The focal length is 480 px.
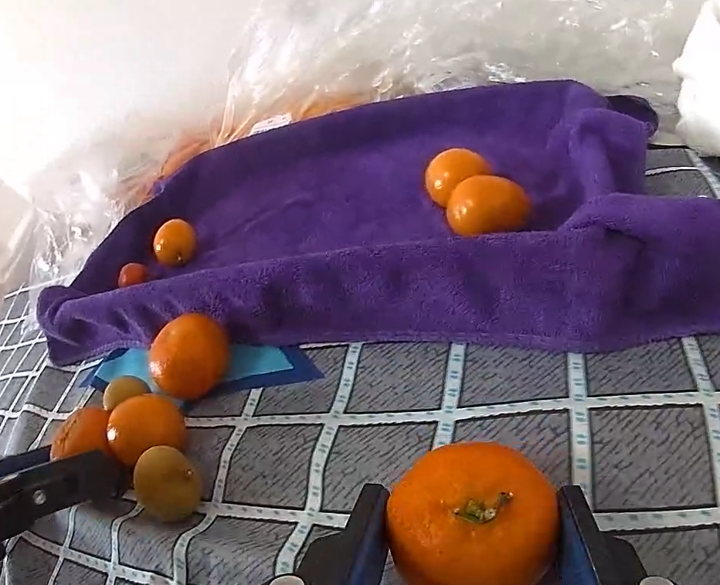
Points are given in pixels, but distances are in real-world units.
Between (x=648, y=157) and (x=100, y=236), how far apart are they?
1.489 ft

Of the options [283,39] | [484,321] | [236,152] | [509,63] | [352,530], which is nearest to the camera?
[352,530]

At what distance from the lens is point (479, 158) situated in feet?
0.76

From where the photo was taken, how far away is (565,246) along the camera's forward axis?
0.14 meters

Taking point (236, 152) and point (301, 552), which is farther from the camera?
point (236, 152)

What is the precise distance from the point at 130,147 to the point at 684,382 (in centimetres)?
53.7

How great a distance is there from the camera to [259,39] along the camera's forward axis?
436mm

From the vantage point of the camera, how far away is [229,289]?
20.6cm

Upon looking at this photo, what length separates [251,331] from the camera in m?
0.21

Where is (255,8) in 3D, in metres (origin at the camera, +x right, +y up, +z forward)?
(-0.133, 0.317, 0.459)

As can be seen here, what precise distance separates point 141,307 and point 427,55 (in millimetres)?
306

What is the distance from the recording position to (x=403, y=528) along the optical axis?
9.6cm

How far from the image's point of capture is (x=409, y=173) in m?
0.30

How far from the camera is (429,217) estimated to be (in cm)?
24.0

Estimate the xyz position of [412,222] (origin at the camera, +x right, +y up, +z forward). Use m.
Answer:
(0.026, 0.036, 0.242)

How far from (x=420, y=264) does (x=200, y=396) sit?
0.11 meters

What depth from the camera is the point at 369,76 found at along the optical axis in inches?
16.63

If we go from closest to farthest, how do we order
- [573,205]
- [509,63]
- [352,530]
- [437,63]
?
[352,530], [573,205], [509,63], [437,63]

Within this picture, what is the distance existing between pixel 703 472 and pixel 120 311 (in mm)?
274

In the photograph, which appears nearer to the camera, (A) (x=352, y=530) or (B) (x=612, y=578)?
(B) (x=612, y=578)

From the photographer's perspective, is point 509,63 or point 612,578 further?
point 509,63

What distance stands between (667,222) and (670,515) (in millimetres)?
94

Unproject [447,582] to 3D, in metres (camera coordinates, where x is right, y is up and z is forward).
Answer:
(0.016, -0.061, 0.086)
